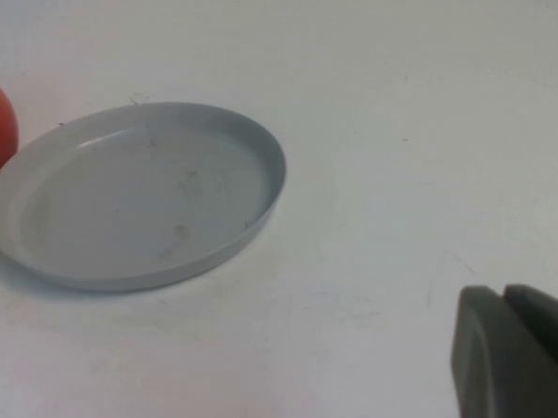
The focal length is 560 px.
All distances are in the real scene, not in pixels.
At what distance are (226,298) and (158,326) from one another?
38mm

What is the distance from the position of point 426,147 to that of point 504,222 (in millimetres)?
88

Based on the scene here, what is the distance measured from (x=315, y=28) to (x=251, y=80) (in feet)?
0.402

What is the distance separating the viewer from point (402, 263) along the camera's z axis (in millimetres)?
324

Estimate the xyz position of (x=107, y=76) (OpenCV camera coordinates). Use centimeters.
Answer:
(-14.8, -11.5, 49.5)

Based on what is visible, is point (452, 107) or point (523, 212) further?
point (452, 107)

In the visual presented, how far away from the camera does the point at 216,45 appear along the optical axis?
1.783 ft

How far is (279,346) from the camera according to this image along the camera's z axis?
280mm

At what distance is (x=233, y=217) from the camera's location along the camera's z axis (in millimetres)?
351

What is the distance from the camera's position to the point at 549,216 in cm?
35.4

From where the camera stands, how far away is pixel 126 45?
0.544 metres

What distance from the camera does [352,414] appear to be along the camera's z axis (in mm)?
252

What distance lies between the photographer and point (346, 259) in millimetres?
326

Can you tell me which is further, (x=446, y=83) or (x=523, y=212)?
(x=446, y=83)

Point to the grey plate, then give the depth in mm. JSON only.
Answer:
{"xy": [139, 193], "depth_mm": 370}

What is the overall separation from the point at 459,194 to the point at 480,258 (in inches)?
2.30

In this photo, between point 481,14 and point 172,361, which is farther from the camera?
point 481,14

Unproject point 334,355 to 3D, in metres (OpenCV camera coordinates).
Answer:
(0.027, 0.072, 0.276)
